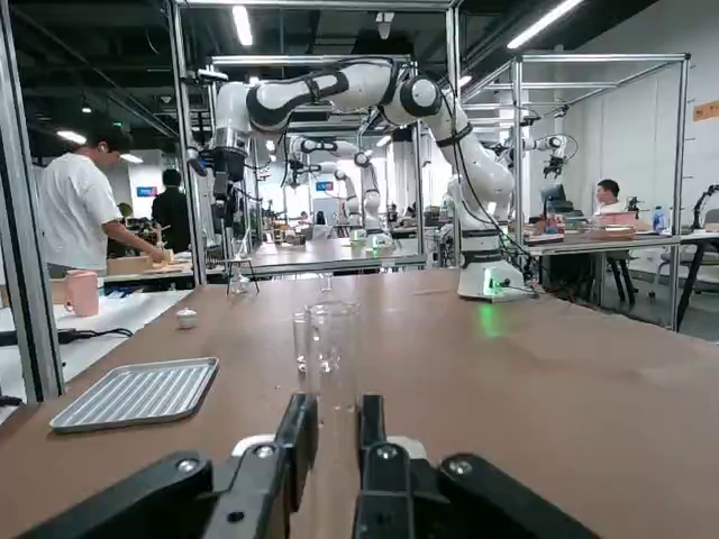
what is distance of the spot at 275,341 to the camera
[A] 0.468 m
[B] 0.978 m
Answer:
[B] 0.978 m
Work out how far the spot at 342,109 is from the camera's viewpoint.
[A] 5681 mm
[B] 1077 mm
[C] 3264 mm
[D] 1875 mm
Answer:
[B] 1077 mm
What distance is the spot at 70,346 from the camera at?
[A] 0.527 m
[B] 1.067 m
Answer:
[B] 1.067 m
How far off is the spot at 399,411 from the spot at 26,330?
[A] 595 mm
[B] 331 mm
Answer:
[A] 595 mm
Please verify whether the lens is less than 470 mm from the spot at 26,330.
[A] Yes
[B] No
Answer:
[B] No
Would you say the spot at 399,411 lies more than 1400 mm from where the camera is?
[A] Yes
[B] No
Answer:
[B] No
